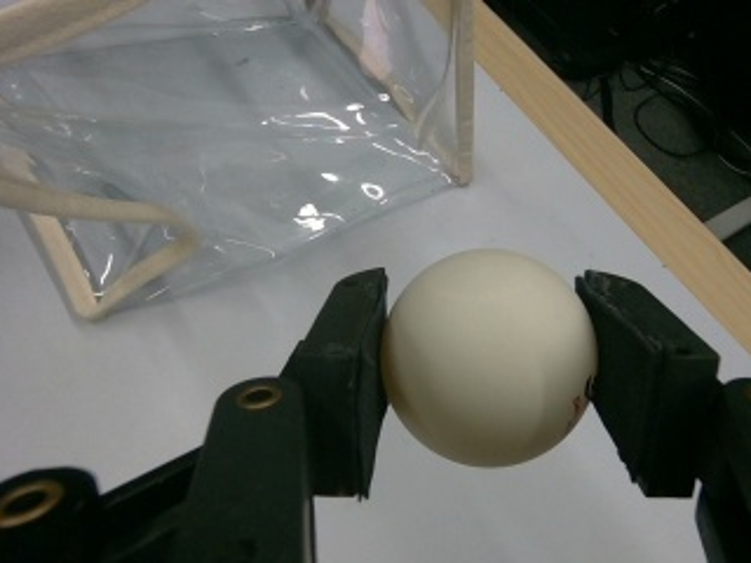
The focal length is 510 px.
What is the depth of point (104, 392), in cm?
23.9
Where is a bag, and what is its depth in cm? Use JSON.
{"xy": [193, 132], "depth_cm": 33.1}
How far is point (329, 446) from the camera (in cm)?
7.4
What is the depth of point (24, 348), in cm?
24.0
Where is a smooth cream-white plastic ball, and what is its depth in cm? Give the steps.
Pixel: (489, 336)
Edges: (489, 249), (489, 465)
Size in the image = 465 - 249 = 216 px
Real size ≈ 3.8 cm
Distance from the camera = focal length · real size / size in the image = 510 · 3.8 / 216 = 9.0 cm
